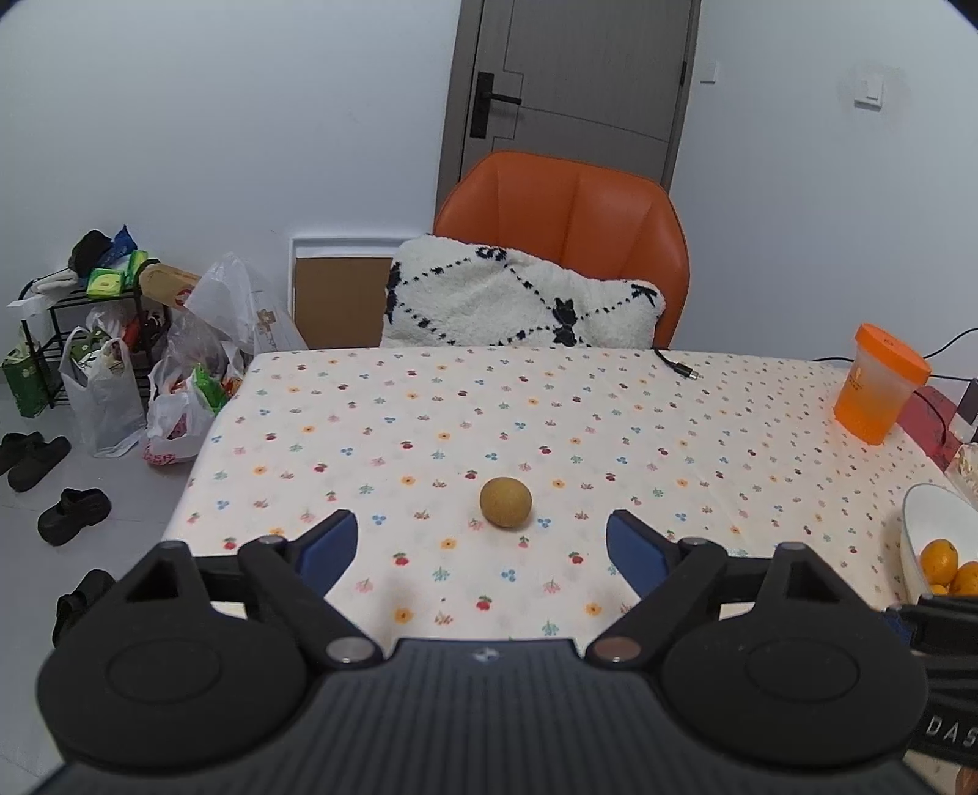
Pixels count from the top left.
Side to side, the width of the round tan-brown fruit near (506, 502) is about 0.027 m.
